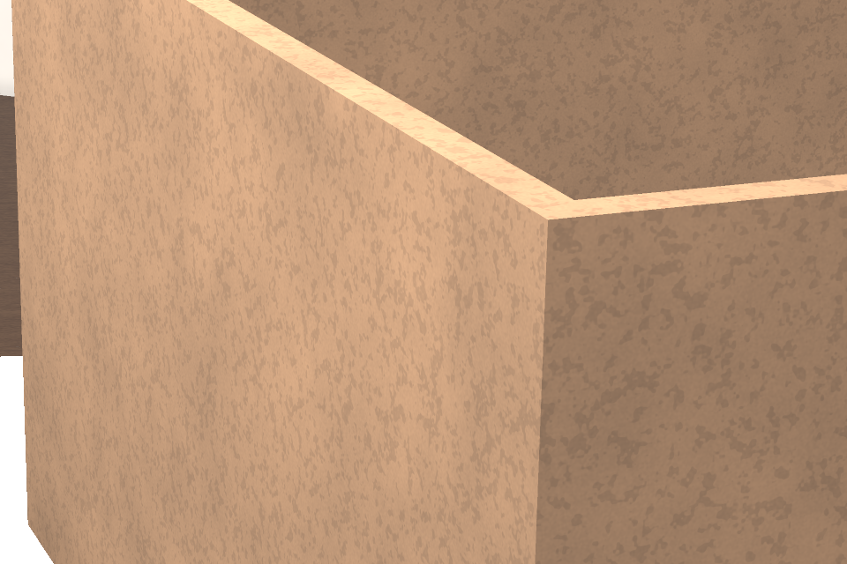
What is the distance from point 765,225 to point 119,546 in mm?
335

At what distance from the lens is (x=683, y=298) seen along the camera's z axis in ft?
1.451

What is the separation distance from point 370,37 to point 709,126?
0.464ft

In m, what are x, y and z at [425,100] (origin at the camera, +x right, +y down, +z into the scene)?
(0.001, -0.063, 0.845)

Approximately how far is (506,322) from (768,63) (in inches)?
18.50

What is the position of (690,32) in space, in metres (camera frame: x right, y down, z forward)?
(0.097, -0.091, 0.879)

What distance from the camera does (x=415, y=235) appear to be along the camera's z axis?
0.485 meters

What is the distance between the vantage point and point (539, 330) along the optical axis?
0.434m

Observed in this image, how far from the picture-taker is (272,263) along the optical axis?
0.569 metres

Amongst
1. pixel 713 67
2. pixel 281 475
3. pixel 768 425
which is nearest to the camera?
pixel 768 425

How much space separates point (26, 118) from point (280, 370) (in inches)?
9.65

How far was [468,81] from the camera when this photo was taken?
84.9cm

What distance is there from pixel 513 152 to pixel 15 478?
0.219m

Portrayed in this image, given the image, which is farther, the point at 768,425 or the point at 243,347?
the point at 243,347

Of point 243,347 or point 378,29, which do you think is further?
point 378,29

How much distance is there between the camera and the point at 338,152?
52.1 centimetres

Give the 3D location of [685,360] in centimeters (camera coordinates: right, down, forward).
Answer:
(4.8, 1.5, 44.7)

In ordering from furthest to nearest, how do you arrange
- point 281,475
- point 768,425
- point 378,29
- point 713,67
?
point 713,67
point 378,29
point 281,475
point 768,425

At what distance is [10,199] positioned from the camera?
4.015 metres

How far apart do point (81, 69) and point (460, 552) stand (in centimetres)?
28.3

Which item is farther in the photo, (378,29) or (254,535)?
(378,29)

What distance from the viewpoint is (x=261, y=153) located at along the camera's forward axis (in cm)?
56.8

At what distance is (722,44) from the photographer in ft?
2.904
